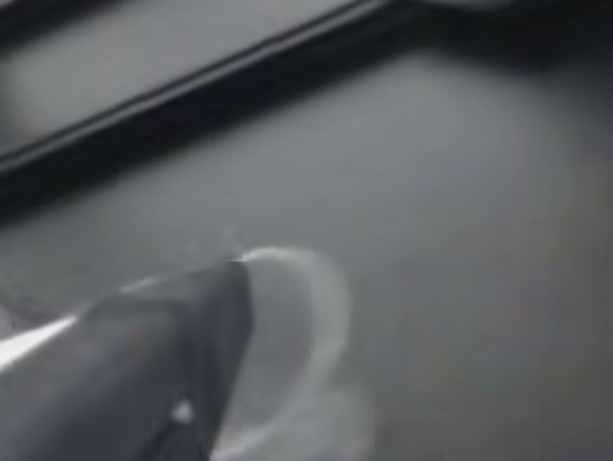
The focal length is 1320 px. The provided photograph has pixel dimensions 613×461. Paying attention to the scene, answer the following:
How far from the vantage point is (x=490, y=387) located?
496mm

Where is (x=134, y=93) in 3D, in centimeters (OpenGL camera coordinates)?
(-8.8, 7.1, -69.0)

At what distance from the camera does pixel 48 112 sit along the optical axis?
0.748 metres

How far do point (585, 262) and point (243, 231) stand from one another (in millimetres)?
176

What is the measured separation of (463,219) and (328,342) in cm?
7.7

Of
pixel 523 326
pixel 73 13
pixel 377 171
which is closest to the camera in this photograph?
pixel 523 326

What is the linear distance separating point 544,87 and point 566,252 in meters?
0.095

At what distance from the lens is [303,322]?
1.853ft

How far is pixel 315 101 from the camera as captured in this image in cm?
64.9

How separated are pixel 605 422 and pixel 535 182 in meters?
0.124

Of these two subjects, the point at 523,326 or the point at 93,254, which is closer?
the point at 523,326

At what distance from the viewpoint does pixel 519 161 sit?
0.558 m

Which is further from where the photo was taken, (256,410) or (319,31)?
(319,31)

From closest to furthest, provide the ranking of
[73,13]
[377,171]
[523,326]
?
[523,326] < [377,171] < [73,13]

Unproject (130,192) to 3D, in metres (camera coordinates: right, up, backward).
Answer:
(-0.088, 0.019, -0.677)

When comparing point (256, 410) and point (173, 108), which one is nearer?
point (256, 410)

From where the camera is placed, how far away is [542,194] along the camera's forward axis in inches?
21.30

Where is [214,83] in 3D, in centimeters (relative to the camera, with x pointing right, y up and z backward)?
(-4.6, 7.5, -67.2)

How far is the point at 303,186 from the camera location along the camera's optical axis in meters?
0.617

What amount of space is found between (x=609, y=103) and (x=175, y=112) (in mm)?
237

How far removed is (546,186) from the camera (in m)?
0.544

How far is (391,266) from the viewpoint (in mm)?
558

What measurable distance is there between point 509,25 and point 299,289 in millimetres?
161
